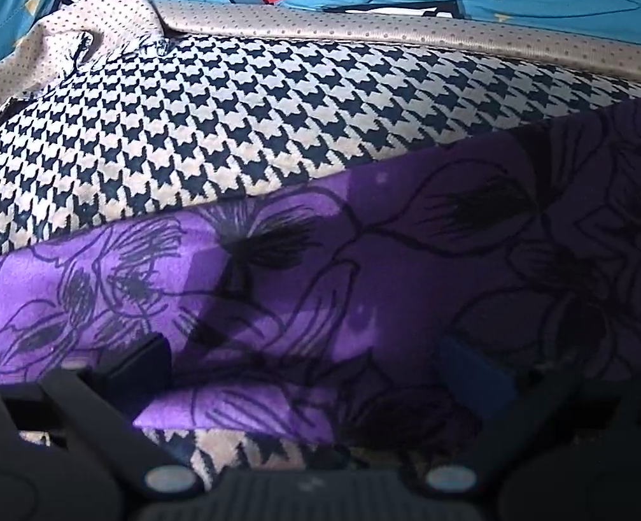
What's the range from the camera to the spot at pixel (470, 241)? -> 18.1 centimeters
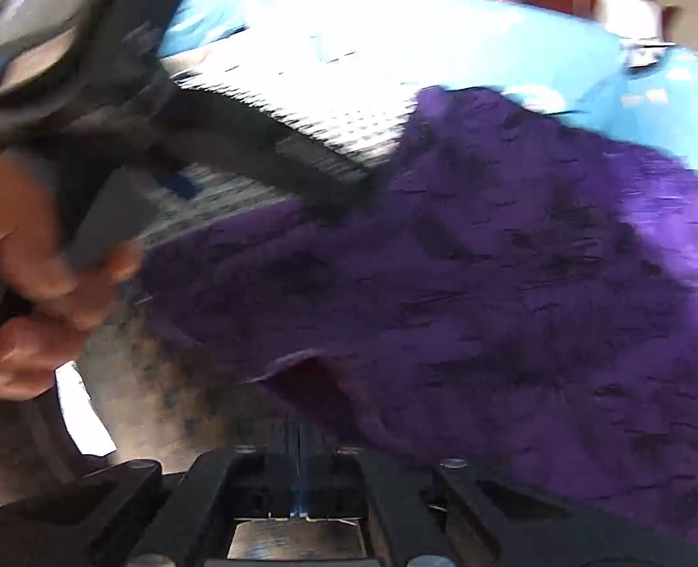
What's the range from the camera to the spot at pixel (555, 64)? -> 53.0 centimeters
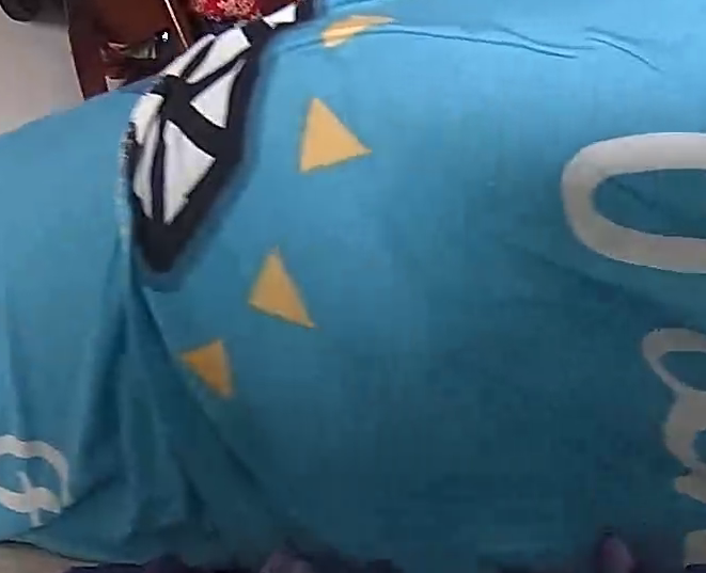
What's the range from the camera to the spot at pixel (605, 493)? -> 19.8 centimeters
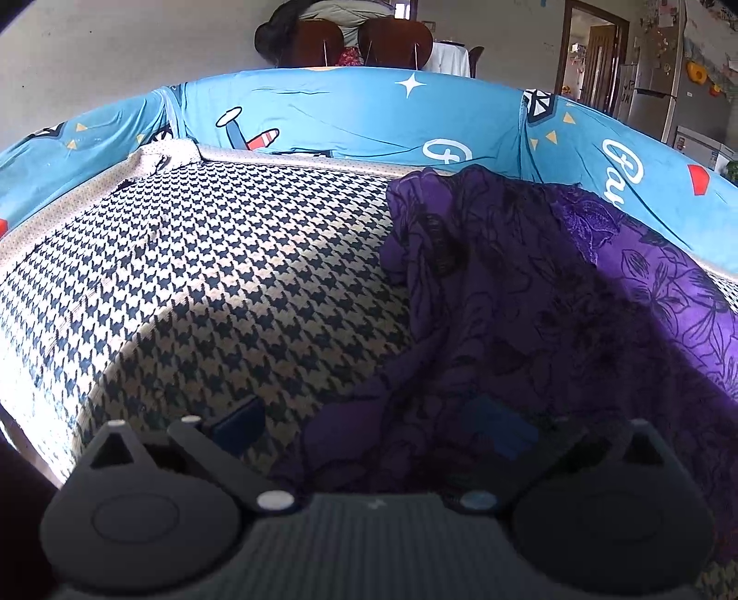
What's the range from the camera to the spot at pixel (567, 55)? -> 265.4 centimeters
